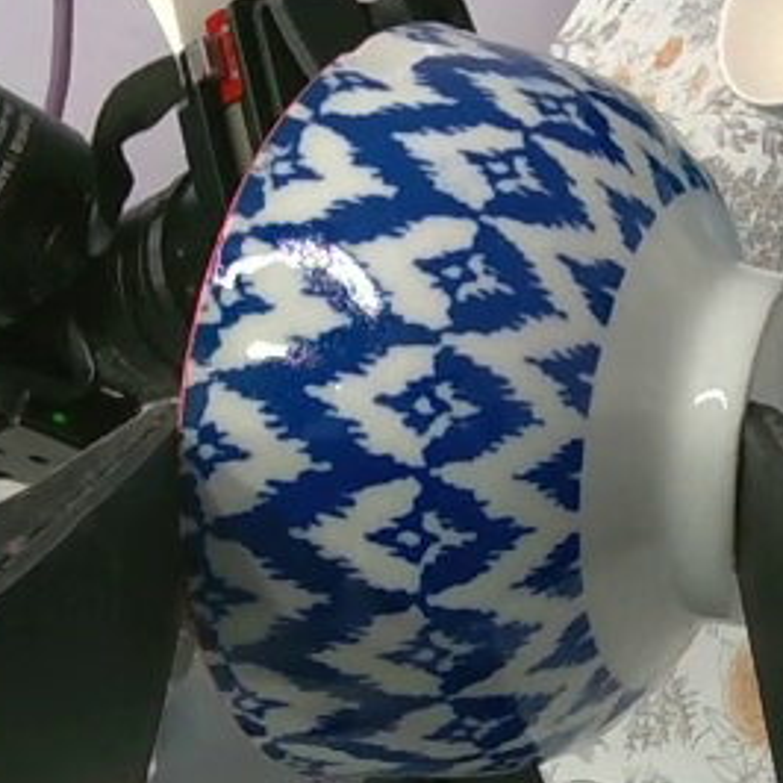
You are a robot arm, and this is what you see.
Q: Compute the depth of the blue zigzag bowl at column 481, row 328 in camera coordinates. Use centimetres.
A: About 12.9 cm.
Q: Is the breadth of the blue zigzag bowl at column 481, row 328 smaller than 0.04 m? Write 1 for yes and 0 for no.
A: 0
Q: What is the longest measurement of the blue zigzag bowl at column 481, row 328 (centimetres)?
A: It measures roughly 9.7 cm.
